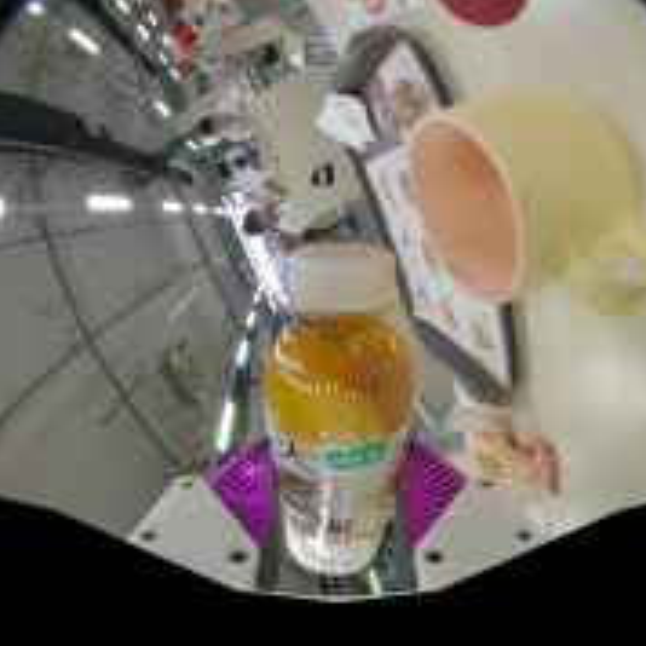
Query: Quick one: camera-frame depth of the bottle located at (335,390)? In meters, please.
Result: 0.092 meters
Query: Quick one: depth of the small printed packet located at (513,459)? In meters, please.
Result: 0.296 meters
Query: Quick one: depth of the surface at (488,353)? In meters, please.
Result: 0.325 meters
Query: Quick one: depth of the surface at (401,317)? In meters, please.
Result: 0.722 meters
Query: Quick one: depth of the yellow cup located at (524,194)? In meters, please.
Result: 0.076 meters
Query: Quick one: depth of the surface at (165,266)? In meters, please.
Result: 5.892 meters
